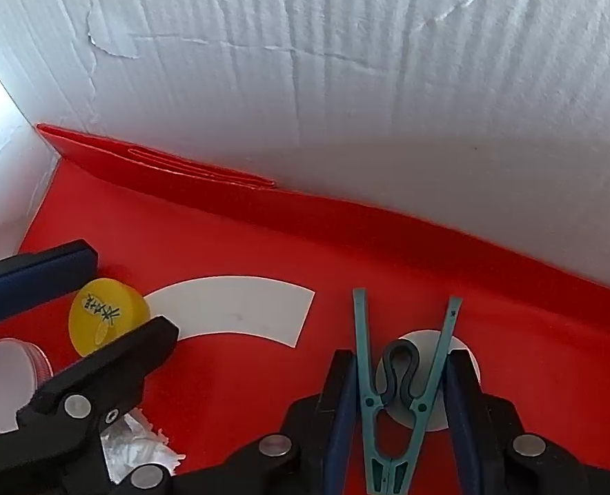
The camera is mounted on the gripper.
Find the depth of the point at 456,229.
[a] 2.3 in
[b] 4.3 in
b
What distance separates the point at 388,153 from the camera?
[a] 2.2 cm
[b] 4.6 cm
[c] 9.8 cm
c
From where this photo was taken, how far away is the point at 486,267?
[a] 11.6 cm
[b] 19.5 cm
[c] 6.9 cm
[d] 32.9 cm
a
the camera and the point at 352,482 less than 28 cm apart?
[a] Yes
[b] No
a
